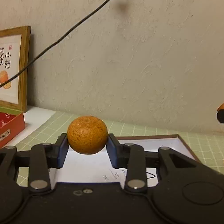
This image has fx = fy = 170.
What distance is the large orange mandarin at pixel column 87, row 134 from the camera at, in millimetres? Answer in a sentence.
From the viewpoint of this photo, the large orange mandarin at pixel column 87, row 134 is 136 mm away.
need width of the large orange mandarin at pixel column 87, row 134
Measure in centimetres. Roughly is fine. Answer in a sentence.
In reality, the large orange mandarin at pixel column 87, row 134 is 4 cm wide.
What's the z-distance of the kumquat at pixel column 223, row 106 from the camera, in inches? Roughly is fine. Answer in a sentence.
The distance between the lens and the kumquat at pixel column 223, row 106 is 7 in.
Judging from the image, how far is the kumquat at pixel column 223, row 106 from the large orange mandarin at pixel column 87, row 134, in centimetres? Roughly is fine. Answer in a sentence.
Measured in 3D, the distance from the kumquat at pixel column 223, row 106 to the large orange mandarin at pixel column 87, row 134 is 18 cm.
